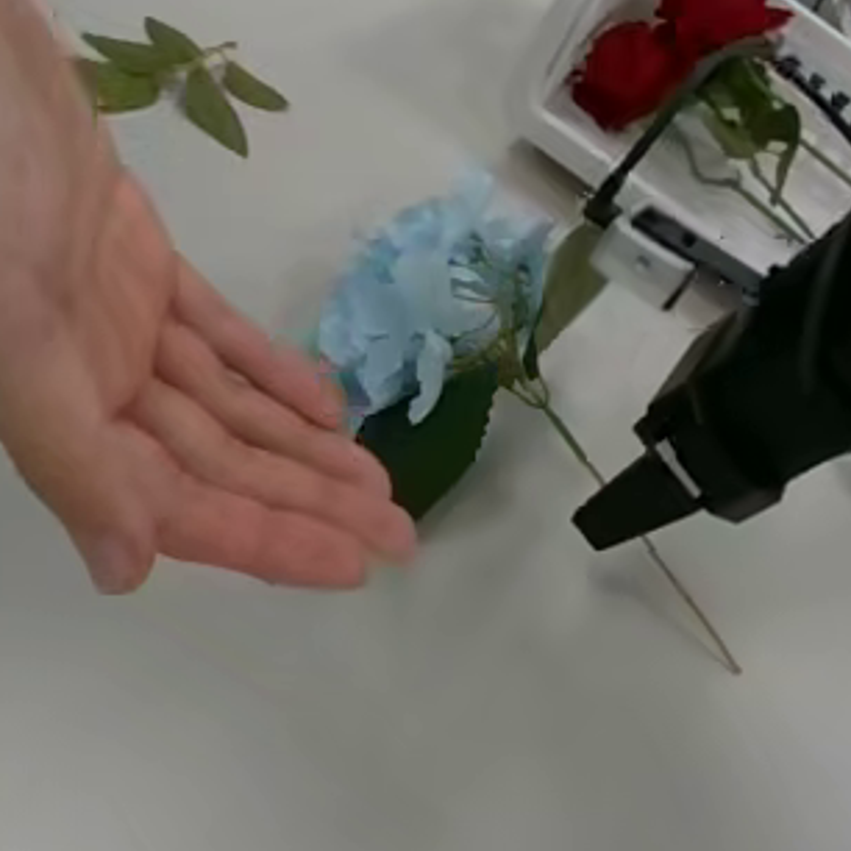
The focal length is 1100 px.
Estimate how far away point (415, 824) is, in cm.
41.8
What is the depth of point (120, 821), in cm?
37.1
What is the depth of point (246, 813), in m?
0.392
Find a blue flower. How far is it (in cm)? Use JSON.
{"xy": [429, 290], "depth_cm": 49.0}
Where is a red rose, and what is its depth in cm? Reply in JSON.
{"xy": [624, 73], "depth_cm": 77.9}
